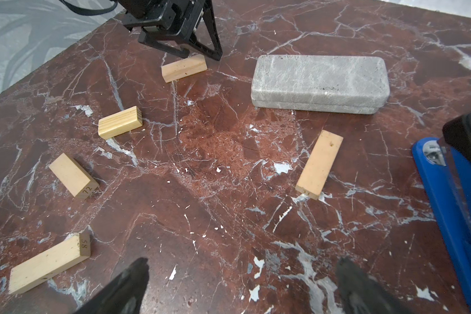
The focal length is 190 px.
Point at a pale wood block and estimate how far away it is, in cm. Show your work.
Pixel: (190, 65)
Edges: (162, 75), (205, 61)
Size in the image = √((205 - 162)² + (75 - 61)²) = 45 px
Actual size ≈ 7.5 cm
Depth = focal length · actual size / size in the image = 190 · 7.5 / 45 = 31.7 cm
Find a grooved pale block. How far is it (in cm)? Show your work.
Pixel: (125, 120)
Edges: (116, 113), (123, 132)
Size in the image = √((123 - 116)² + (132 - 113)²) = 20 px
Actual size ≈ 3.1 cm
Depth = focal length · actual size / size in the image = 190 · 3.1 / 20 = 29.4 cm
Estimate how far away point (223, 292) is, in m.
0.18
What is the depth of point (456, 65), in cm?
25.9
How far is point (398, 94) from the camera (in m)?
0.25
